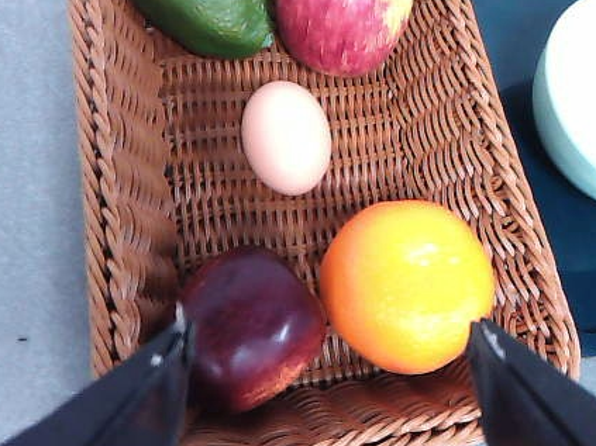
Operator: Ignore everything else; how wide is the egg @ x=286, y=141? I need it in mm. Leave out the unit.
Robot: 43
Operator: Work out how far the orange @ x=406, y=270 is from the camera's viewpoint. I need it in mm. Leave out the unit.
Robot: 268
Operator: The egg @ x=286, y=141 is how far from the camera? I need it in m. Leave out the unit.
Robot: 0.301
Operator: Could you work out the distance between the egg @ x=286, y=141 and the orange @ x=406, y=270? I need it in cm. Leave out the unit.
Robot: 8.4
